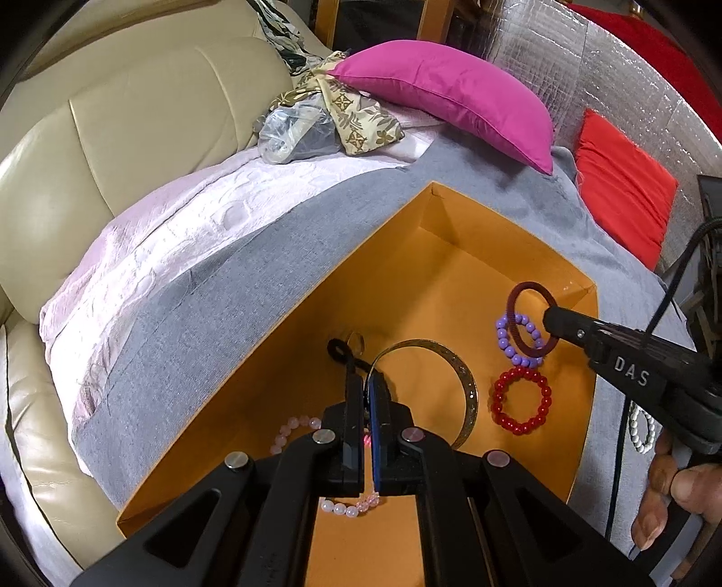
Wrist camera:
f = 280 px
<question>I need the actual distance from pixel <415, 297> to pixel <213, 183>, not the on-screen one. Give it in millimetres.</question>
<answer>322</answer>
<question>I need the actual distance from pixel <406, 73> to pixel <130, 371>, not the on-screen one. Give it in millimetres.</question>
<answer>509</answer>
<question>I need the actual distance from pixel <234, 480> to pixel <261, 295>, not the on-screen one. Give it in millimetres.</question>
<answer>183</answer>
